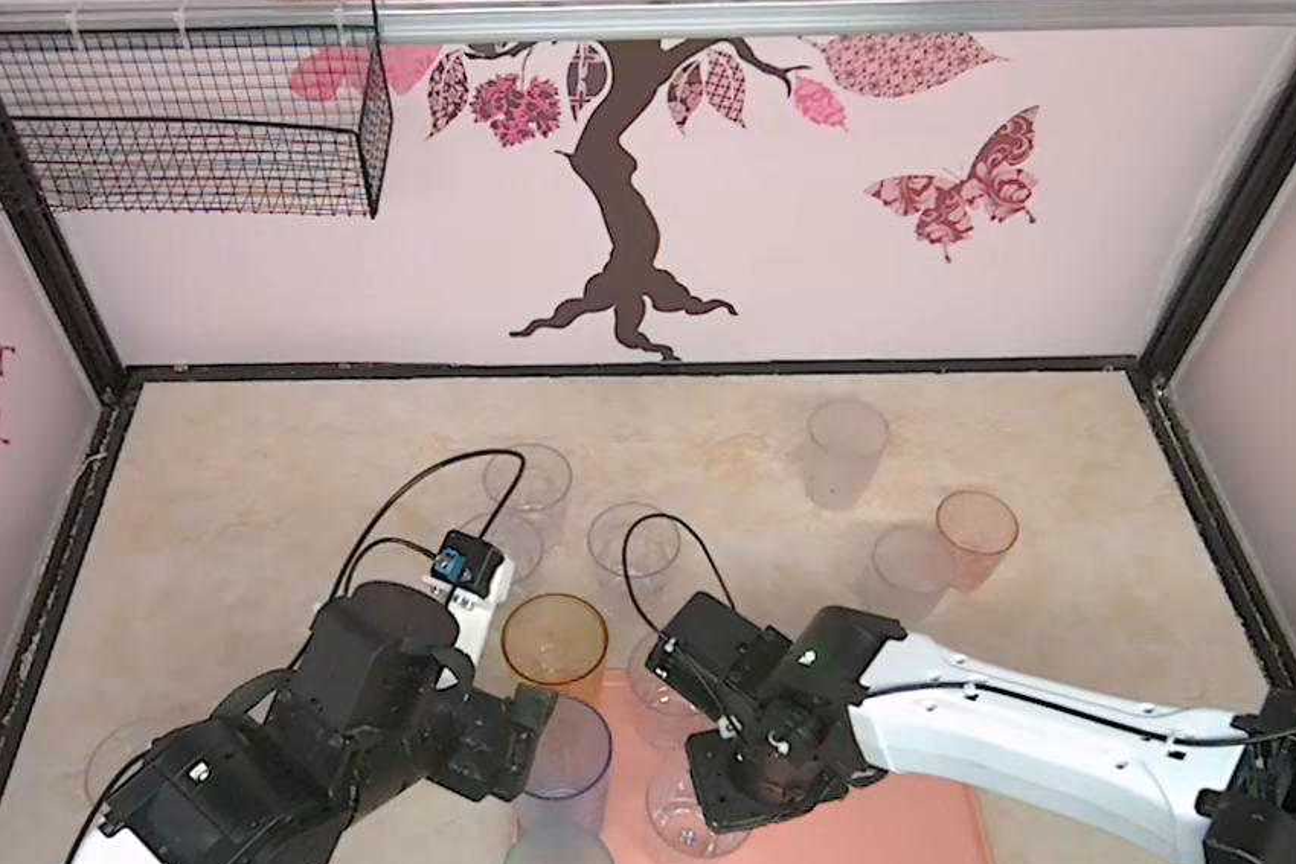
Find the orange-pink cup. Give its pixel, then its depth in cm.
(967, 520), 101.5 cm
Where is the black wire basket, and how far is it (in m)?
(43, 96), 0.962 m
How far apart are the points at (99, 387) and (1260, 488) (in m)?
1.264
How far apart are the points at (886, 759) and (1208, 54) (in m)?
0.813
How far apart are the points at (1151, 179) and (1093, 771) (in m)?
0.842
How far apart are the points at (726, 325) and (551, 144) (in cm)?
29.7
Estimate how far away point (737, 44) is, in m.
0.999
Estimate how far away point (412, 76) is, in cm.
100.2
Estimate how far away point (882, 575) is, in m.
0.971
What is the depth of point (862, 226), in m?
1.153
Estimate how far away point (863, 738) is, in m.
0.590
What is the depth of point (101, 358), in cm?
121.1
